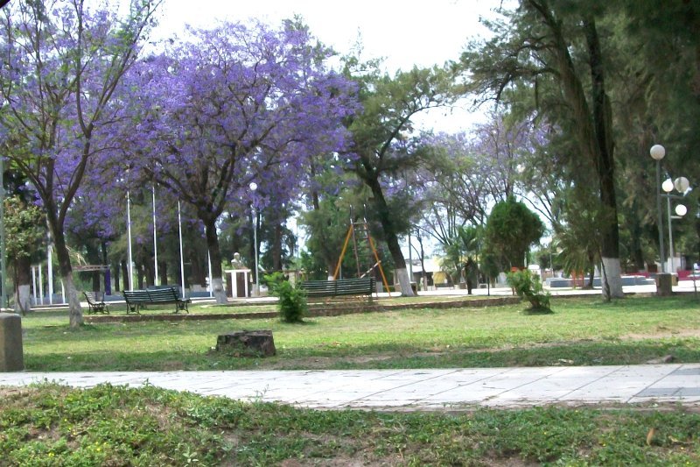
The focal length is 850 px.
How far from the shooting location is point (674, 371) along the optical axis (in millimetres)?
9188

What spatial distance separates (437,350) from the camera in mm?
13016

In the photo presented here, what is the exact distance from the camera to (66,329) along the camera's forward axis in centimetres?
2261

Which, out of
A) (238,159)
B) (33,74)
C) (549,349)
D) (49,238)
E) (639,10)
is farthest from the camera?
(49,238)

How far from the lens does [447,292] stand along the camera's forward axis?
155ft

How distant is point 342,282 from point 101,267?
2148 cm

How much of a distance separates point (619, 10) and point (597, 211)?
10.6 m

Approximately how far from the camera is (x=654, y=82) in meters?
25.1

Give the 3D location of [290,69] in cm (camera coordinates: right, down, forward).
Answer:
(-220, -601, 3134)

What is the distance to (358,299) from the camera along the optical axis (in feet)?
95.8

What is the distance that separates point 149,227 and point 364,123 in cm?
1662

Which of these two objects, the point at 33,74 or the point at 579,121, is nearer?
the point at 33,74

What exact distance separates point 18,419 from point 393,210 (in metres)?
33.3

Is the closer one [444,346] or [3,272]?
[444,346]

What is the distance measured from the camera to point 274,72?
3092 cm

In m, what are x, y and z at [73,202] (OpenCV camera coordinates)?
(-11.47, -1.27, 35.47)

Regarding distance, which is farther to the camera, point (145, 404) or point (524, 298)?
point (524, 298)

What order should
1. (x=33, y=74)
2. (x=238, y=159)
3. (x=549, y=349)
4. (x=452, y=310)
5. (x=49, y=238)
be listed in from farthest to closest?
(x=49, y=238)
(x=238, y=159)
(x=452, y=310)
(x=33, y=74)
(x=549, y=349)

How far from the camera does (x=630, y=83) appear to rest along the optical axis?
29.5 meters

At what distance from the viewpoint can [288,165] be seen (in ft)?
108

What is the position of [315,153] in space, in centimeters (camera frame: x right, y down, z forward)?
(-130, -301, 3222)

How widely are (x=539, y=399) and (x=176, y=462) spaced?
334 cm

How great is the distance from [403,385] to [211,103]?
2324 centimetres
